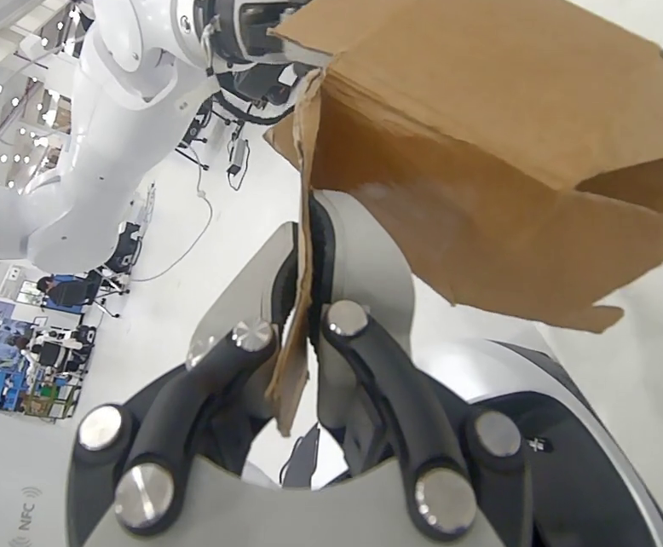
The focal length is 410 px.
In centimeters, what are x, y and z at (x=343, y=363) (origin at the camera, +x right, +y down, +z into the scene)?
(0.3, 1.9, 8.9)

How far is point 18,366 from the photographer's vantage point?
408.0cm

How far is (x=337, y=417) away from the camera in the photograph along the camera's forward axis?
0.096 m

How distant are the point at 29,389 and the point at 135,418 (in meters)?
5.177

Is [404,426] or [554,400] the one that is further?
[554,400]

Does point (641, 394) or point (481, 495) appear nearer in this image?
point (481, 495)

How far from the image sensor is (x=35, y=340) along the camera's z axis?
4108 mm

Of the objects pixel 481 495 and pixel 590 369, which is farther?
pixel 590 369

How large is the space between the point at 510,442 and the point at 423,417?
0.047 feet

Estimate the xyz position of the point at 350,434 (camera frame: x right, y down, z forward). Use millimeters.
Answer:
(5, 34, 93)

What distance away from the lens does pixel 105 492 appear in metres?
0.065

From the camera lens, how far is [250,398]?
3.44 inches

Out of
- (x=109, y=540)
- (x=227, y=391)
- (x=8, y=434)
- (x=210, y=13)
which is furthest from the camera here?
(x=8, y=434)

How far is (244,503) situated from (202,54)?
0.883 ft

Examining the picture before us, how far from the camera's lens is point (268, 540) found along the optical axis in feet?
0.194

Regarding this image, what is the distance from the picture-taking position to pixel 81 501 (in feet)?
0.209

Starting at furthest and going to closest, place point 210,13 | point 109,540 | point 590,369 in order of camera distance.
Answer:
1. point 590,369
2. point 210,13
3. point 109,540

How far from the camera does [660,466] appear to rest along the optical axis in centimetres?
22.0

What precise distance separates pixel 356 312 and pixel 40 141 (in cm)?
660.1

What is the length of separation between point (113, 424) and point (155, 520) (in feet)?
0.070

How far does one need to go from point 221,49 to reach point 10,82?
21.604 feet

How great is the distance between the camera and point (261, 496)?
6.4 cm

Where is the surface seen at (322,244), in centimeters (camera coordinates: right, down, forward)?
(-0.1, -0.7, 11.1)
